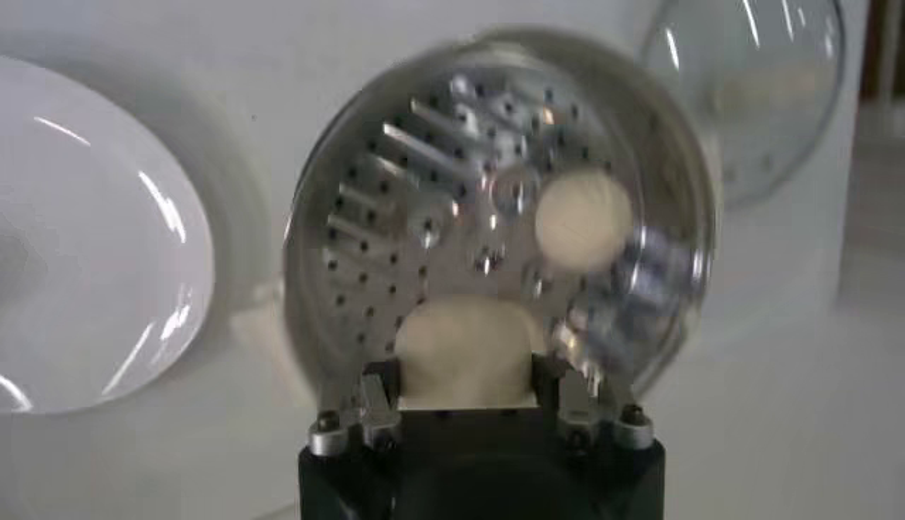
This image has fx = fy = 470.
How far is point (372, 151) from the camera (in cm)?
32.2
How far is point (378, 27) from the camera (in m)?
0.438
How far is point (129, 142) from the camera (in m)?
0.390
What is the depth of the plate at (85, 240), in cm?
42.6
